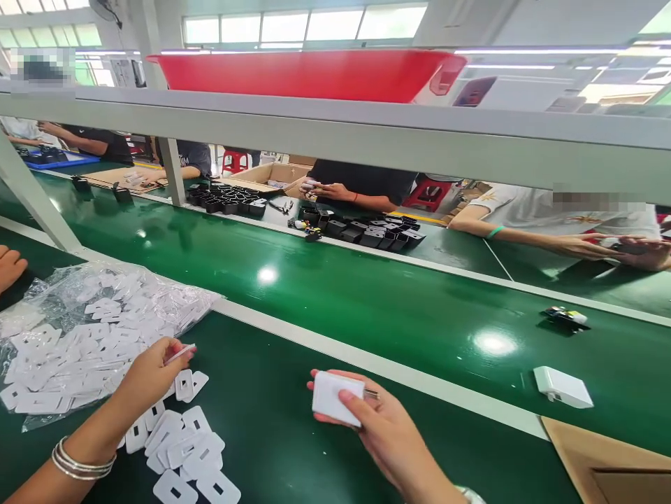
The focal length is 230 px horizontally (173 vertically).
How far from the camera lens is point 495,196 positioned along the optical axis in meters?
1.233

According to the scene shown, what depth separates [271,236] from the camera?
0.811 m

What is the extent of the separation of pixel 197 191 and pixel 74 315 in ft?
2.405

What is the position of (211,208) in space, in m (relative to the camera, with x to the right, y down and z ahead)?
(-0.462, -0.224, 0.790)

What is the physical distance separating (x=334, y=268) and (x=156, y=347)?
1.661ft

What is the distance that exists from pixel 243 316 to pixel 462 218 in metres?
1.076

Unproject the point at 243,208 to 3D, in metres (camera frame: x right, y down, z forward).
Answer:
(-0.346, -0.223, 0.838)

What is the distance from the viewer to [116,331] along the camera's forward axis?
1.017 ft

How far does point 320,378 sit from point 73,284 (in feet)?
1.800

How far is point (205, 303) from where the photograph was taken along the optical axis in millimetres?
414

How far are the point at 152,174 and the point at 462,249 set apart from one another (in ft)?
4.131

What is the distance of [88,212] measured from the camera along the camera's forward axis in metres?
1.413

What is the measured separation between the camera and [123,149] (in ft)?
4.197

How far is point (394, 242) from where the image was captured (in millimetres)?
841

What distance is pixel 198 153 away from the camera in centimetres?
107.1

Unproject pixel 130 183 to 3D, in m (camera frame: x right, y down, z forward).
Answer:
(-0.804, -0.371, 0.727)

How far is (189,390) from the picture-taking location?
297 mm
